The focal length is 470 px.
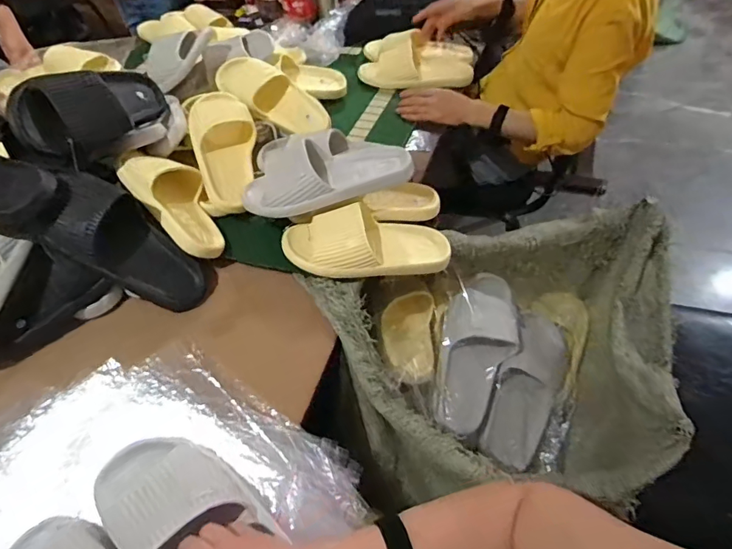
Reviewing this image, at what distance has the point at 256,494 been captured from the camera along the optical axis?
50.6 centimetres

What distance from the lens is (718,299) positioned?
1.86m

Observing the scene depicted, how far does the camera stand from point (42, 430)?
0.55 m

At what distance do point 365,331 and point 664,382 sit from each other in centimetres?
39.0

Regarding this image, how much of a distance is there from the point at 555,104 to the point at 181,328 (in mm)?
885

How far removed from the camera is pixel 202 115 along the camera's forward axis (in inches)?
32.39

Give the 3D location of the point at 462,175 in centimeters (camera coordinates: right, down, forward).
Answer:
(25.8, -26.6, 124.7)

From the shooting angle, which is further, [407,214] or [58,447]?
[407,214]

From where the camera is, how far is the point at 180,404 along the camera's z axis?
56.4 cm

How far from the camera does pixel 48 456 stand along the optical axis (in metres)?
0.53

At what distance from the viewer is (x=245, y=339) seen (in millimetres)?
664

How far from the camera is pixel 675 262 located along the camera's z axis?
6.212 feet

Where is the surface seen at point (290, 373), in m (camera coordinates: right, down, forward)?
(-0.102, 0.134, 0.631)

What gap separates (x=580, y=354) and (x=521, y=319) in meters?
0.16

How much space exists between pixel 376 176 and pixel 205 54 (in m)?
0.54

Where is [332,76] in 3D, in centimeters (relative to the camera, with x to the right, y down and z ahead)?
(-7.9, -46.6, 109.6)

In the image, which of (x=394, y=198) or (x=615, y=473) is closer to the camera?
(x=615, y=473)

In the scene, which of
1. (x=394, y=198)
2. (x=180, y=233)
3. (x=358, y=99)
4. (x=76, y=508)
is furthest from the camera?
(x=358, y=99)

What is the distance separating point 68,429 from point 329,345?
32.8 cm

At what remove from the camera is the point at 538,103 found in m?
1.06

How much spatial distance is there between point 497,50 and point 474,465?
3.743 ft

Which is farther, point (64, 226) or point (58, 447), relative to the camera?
point (64, 226)

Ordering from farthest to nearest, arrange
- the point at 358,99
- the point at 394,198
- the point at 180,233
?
1. the point at 358,99
2. the point at 394,198
3. the point at 180,233
